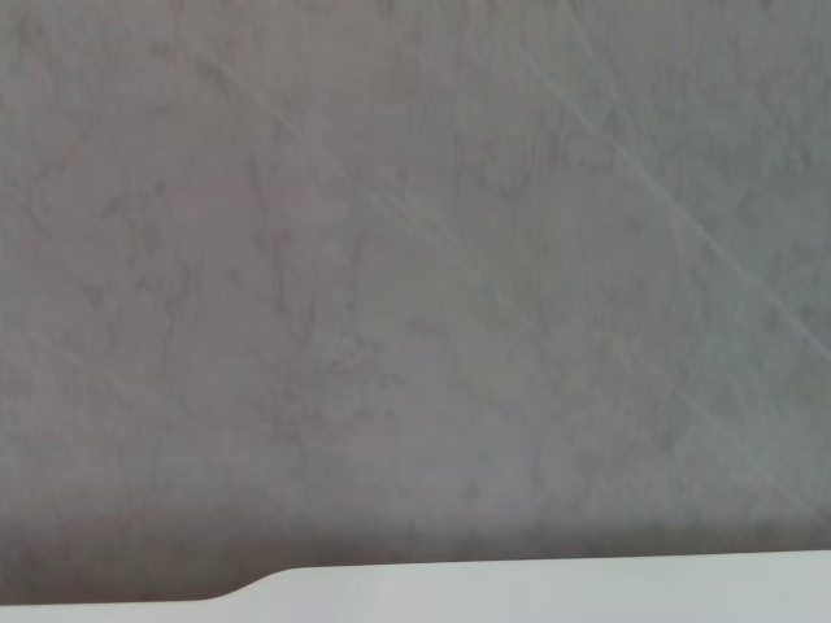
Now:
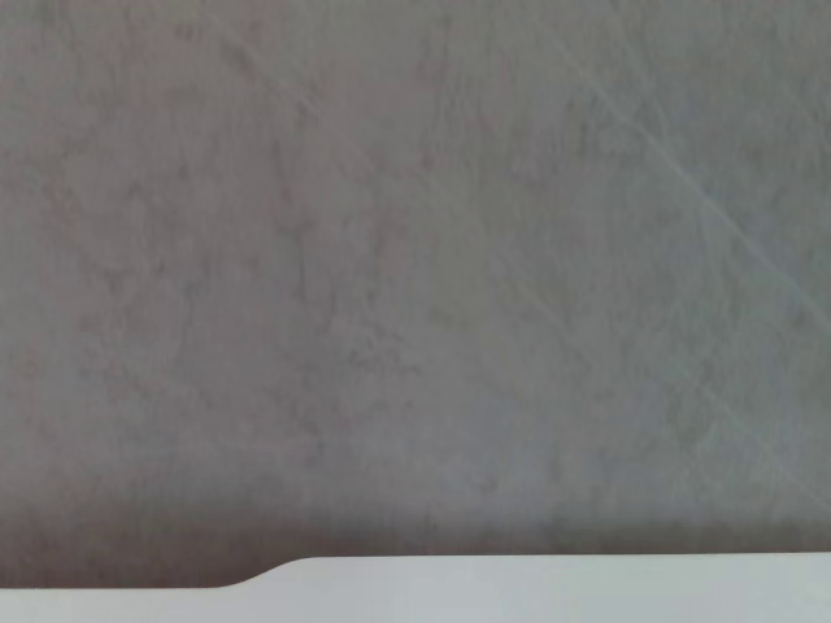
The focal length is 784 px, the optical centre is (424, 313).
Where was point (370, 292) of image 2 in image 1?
[349, 303]
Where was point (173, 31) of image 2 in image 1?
[149, 50]
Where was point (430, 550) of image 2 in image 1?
[415, 558]
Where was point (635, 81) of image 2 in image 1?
[603, 92]
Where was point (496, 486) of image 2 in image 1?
[479, 492]
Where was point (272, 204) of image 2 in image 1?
[250, 218]
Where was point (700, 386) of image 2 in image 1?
[676, 389]
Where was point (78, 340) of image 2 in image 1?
[60, 356]
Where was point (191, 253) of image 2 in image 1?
[171, 268]
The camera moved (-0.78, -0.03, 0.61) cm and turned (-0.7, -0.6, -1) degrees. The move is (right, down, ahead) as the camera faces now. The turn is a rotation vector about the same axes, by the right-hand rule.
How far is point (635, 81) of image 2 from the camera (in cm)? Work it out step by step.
Same point in image 1: (603, 92)
Lens distortion: small
With the camera's turn undone = (603, 92) rotated by (0.7, 0.6, 1) degrees = (616, 84)
Shift in x = 616 − 635 = -19 px
Pixels from centre = 616 − 424 = 192 px
Depth = (focal length × move right − pixels from centre × move ahead) / shift = (784 × (-0.78) − 192 × 0.61) / (-19) = (-611.52 − 117.12) / (-19) = -728.64 / (-19) = 38.3 cm
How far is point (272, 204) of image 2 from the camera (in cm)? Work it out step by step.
Same point in image 1: (250, 218)
Lens distortion: small
With the camera's turn undone = (250, 218) rotated by (0.7, 0.6, 1) degrees = (260, 206)
Shift in x = 260 − 272 = -12 px
Pixels from centre = 260 − 424 = -164 px
Depth = (focal length × move right − pixels from centre × move ahead) / shift = (784 × (-0.78) − (-164) × 0.61) / (-12) = (-611.52 − (-100.04)) / (-12) = -511.48 / (-12) = 42.6 cm
